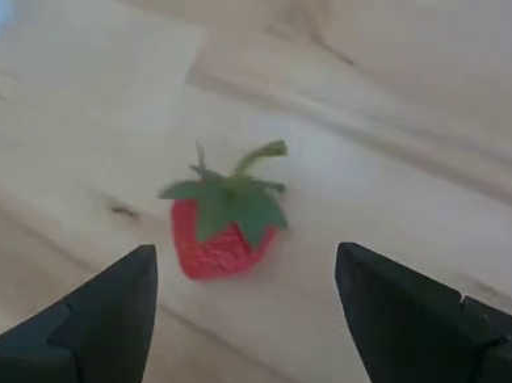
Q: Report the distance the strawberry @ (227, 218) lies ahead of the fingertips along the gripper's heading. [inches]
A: 0.5 inches.
